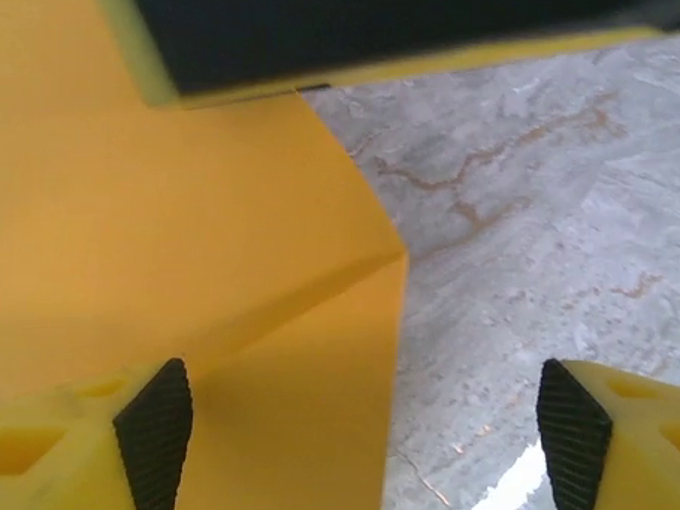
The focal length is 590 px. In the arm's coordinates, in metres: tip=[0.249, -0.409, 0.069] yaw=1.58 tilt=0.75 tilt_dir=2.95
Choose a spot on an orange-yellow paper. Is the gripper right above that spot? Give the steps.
Orange-yellow paper: pixel (78, 232)
Spot straight below the gripper: (327, 375)
Offset right in the picture: about -0.059 m
Offset up in the picture: about 0.033 m
Picture right, in the arm's axes = (cos(yaw), sin(yaw)) = (cos(1.58), sin(1.58)) = (-0.009, 1.000)
Picture up, in the arm's axes = (-sin(yaw), cos(yaw)) = (-1.000, -0.009)
Move = offset right * picture right + offset up * picture up = -0.059 * (-0.009, 1.000) + 0.033 * (-1.000, -0.009) = (-0.032, -0.059) m
New position = tip + move = (0.249, -0.409) + (-0.032, -0.059) = (0.217, -0.468) m
Distance to move = sqrt((-0.032)^2 + (-0.059)^2) = 0.067 m
Lined up (within 0.02 m)? 0.067 >= 0.02, so no
